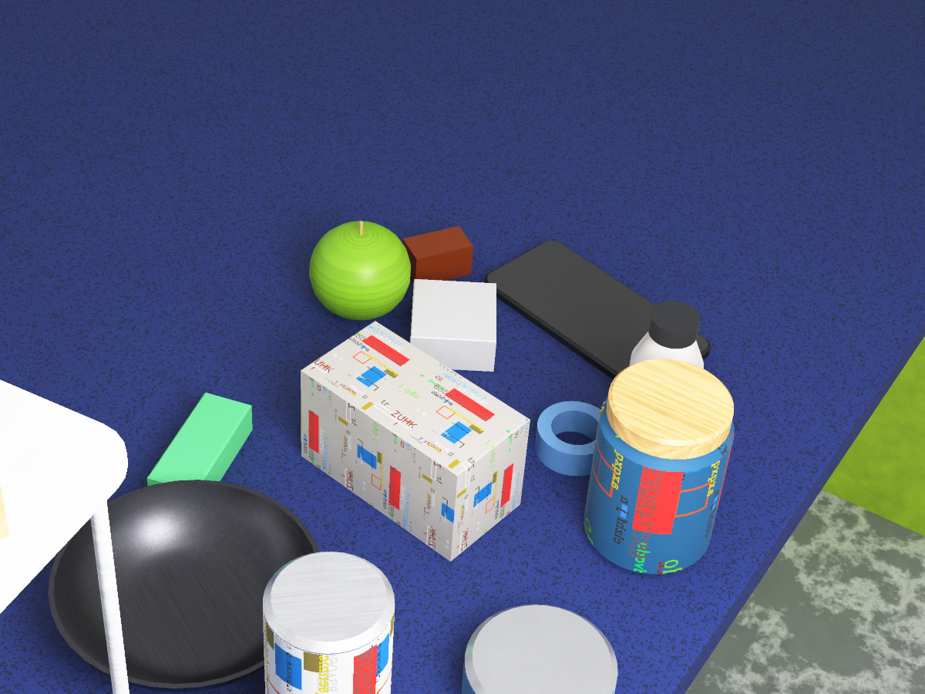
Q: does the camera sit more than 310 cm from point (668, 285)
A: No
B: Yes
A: A
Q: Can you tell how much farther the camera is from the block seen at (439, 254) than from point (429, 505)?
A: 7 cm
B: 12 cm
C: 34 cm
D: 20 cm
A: D
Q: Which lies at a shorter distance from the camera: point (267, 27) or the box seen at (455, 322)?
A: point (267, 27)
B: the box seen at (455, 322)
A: B
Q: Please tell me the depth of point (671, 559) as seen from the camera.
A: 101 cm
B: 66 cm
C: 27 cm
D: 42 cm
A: A
